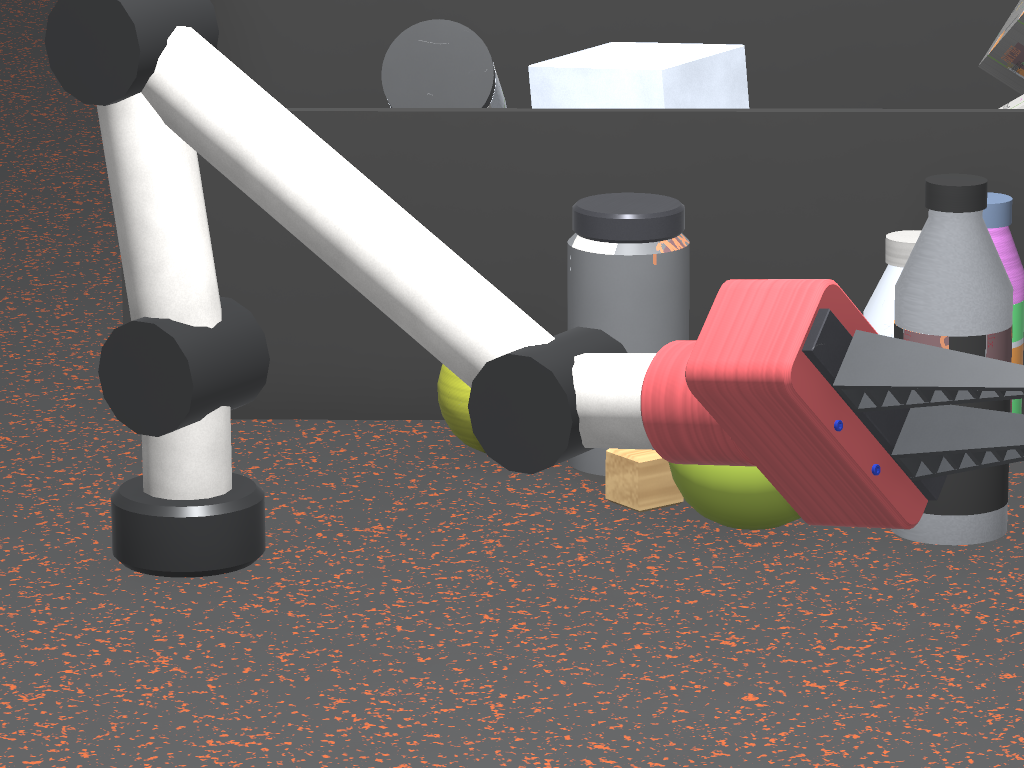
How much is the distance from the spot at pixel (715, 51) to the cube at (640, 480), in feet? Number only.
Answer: 1.3
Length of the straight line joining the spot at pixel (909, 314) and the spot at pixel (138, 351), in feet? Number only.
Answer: 1.2
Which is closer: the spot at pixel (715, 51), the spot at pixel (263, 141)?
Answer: spot at pixel (263, 141)
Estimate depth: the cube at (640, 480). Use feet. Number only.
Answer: 6.8
